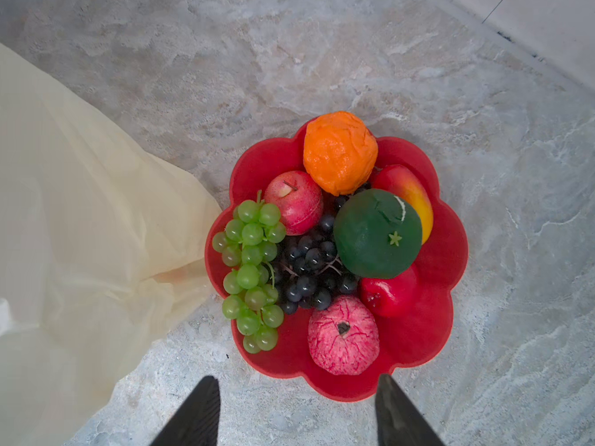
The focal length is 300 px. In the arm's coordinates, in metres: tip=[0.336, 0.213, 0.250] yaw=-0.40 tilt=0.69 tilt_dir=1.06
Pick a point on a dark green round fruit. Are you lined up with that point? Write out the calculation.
Dark green round fruit: at (378, 222)
Going straight down, the gripper lands at: (277, 323)
Offset right in the image ≈ 0.077 m
Offset up in the image ≈ 0.076 m
Image right, in the arm's axes = (cos(yaw), sin(yaw)) = (cos(-0.40), sin(-0.40)) = (0.921, -0.389)
Image up, in the arm's axes = (-sin(yaw), cos(yaw)) = (0.389, 0.921)
Move = offset right × image right + offset up × image up = 0.077 × (0.921, -0.389) + 0.076 × (0.389, 0.921) = (0.100, 0.040) m
Target = tip + move = (0.336, 0.213) + (0.100, 0.040) = (0.436, 0.253) m
Length of the move = √(0.100² + 0.040²) = 0.108 m
Lined up (within 0.02 m)? 0.108 ≥ 0.02, so no
